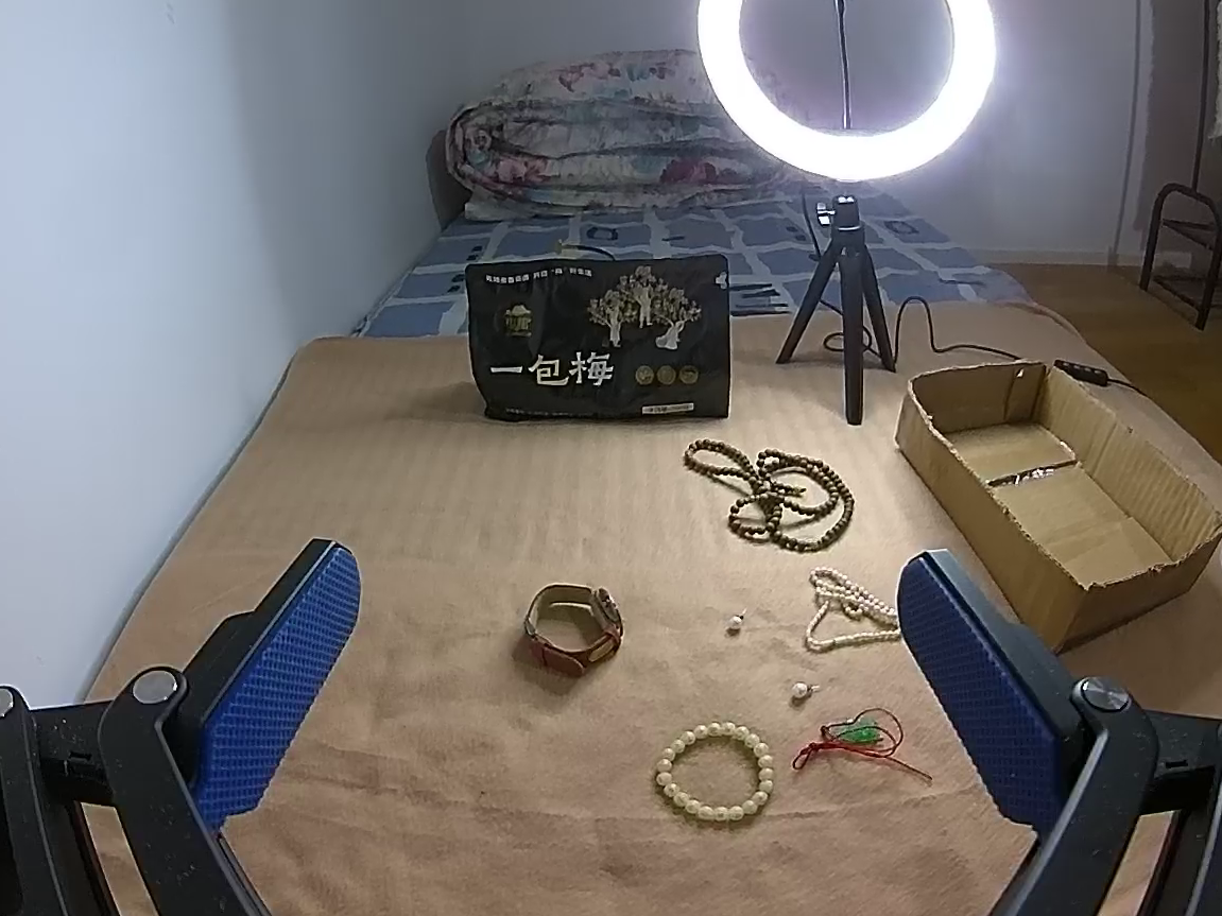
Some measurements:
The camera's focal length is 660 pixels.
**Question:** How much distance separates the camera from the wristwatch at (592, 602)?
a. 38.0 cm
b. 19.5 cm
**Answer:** a.

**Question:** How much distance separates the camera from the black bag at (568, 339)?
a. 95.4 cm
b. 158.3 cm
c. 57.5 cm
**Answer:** c.

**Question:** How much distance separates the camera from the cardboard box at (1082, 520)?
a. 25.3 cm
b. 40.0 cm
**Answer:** b.

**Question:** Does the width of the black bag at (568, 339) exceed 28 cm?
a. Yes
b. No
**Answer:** b.

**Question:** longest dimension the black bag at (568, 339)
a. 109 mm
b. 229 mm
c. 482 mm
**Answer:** b.

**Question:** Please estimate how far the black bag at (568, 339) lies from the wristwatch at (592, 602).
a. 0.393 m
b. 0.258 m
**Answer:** b.

